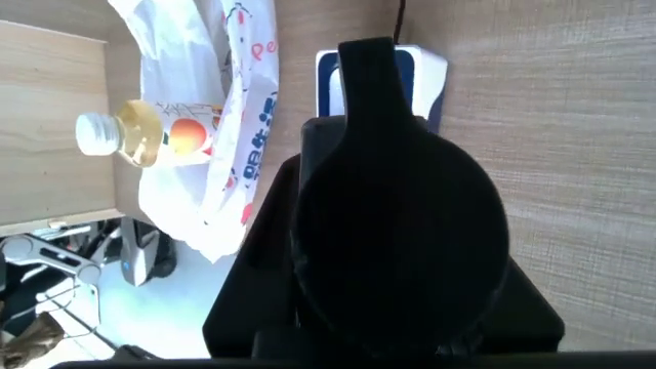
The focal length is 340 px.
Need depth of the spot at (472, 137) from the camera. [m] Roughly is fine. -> around 0.26 meters
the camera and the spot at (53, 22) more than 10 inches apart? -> yes
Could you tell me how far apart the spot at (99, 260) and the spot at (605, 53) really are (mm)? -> around 2064 millimeters
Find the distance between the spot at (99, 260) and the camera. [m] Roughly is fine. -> around 1.71 meters
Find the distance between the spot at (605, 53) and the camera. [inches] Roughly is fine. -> around 8 inches
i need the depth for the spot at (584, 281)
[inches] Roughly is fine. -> around 9 inches
